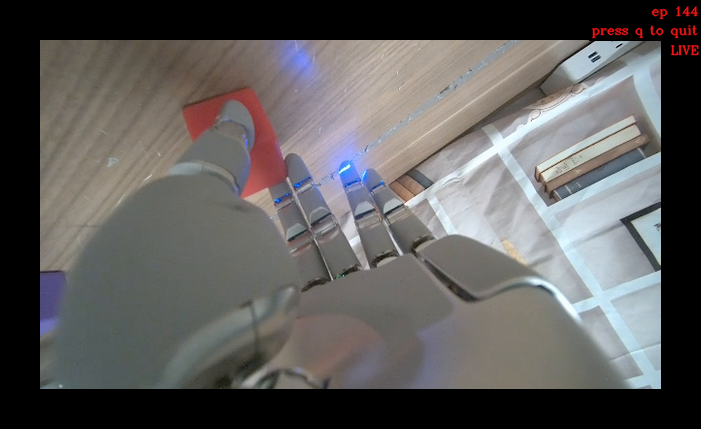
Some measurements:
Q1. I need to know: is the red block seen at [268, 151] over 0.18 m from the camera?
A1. no

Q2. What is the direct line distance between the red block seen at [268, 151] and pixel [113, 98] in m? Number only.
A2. 0.070

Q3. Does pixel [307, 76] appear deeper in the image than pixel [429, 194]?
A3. no

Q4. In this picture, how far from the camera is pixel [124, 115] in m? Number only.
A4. 0.110

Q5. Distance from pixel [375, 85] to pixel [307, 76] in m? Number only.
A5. 0.069

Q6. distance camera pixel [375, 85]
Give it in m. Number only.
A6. 0.187

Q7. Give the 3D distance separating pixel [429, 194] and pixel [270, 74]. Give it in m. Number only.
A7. 0.422

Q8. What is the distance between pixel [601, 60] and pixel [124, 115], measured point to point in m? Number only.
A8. 0.621

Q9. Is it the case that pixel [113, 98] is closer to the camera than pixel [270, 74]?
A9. yes

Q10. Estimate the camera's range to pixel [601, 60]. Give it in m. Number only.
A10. 0.360

